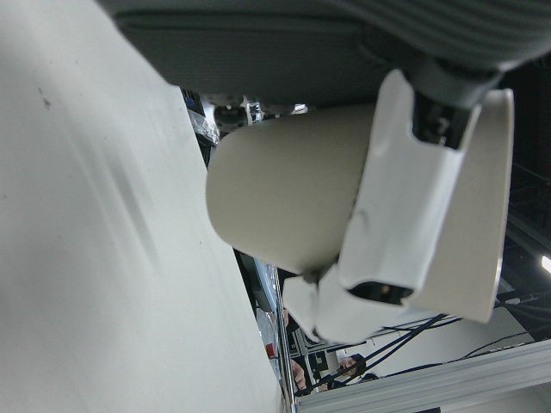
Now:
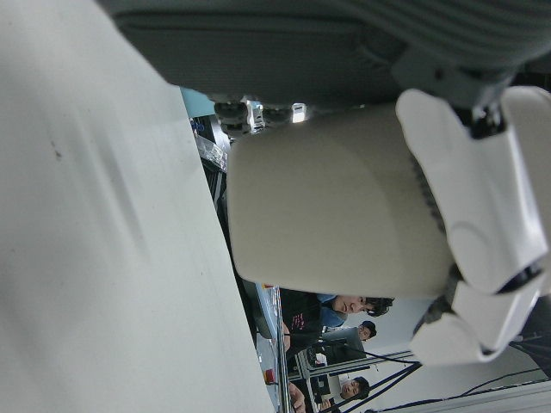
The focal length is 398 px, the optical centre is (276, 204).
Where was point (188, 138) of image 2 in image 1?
[179, 107]
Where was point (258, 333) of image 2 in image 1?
[258, 308]
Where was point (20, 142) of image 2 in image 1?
[6, 86]
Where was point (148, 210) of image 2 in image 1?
[144, 173]
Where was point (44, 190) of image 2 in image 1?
[35, 139]
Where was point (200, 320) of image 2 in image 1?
[201, 288]
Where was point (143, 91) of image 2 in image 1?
[132, 52]
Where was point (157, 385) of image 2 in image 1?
[163, 348]
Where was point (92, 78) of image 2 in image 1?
[78, 31]
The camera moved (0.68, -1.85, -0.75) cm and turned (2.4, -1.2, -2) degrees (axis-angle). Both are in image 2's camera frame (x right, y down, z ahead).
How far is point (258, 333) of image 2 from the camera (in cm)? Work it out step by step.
Same point in image 1: (258, 308)
Lens distortion: small
With the camera's turn undone = (258, 308) rotated by (-2.4, 1.2, 2) degrees = (262, 325)
Disparity in y = 325 - 333 = -8 px, too small to triangulate
Depth by eye: about 77.1 cm
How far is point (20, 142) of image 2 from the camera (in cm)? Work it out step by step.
Same point in image 1: (6, 86)
Lens distortion: small
With the camera's turn undone = (6, 86) rotated by (-2.4, 1.2, 2) degrees = (25, 96)
Disparity in y = 96 - 142 = -46 px
Pixels from centre = 96 - 204 = -108 px
Depth = (focal length * move down - pixels from centre * move ahead) / disparity = (398 * (-1.85) - (-108) * (-0.75)) / (-46) = (-736.3 - 81) / (-46) = -817.3 / (-46) = 17.8 cm
